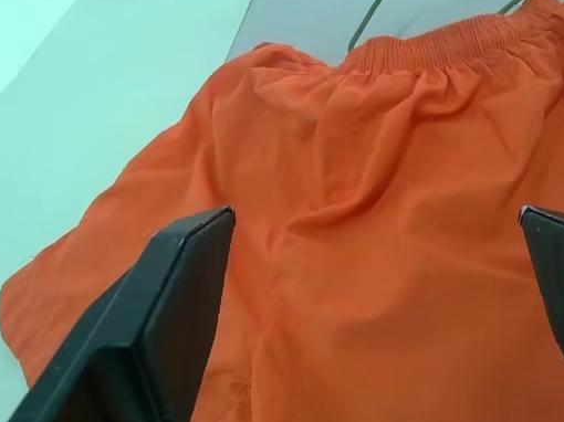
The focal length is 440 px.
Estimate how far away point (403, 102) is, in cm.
28.6
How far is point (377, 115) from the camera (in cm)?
29.1
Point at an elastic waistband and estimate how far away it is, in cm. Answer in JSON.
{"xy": [460, 41], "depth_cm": 29.9}
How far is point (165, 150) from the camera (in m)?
0.37
